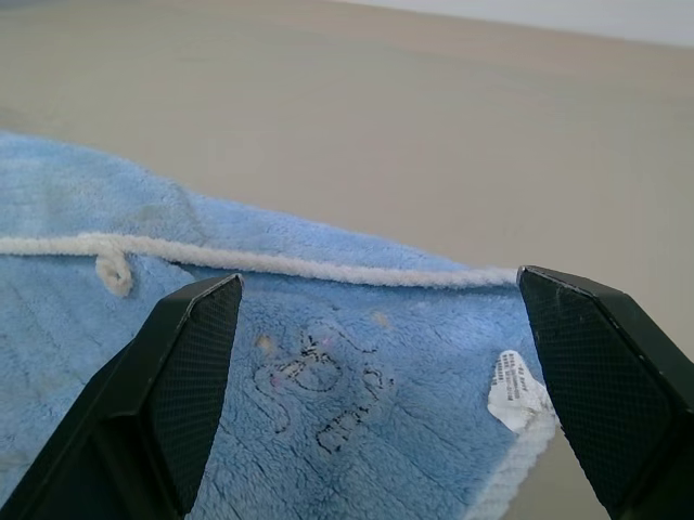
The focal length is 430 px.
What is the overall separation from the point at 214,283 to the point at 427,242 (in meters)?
0.131

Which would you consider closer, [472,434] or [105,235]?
[472,434]

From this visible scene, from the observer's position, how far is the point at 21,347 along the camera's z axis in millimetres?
162

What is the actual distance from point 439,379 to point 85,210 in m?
0.194

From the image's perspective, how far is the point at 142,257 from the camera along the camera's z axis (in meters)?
0.191

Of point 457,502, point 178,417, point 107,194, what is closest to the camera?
point 178,417

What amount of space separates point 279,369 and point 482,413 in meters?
0.069

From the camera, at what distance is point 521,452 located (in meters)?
0.126

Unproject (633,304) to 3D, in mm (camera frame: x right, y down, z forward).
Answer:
(50, 8, 73)

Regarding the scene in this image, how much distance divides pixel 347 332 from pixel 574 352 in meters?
0.090

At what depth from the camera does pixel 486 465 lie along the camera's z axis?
0.406 feet

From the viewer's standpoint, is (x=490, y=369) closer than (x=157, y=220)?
Yes

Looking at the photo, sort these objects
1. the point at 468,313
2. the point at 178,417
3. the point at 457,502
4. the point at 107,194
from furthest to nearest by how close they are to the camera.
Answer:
the point at 107,194 > the point at 468,313 > the point at 457,502 > the point at 178,417

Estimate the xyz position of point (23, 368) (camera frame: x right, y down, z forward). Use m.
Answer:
(-0.116, 0.040, 0.155)

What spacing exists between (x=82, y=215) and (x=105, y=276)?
0.174 ft

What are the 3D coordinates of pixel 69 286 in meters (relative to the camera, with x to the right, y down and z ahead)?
(-0.117, 0.012, 0.184)

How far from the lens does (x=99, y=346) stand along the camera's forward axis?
0.160 meters

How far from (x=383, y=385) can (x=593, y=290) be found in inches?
3.26

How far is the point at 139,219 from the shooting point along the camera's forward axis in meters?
0.213

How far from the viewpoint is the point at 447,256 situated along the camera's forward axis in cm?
19.4

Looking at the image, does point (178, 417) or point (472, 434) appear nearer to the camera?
point (178, 417)

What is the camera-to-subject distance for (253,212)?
22.2 cm

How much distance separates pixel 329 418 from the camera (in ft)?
0.447
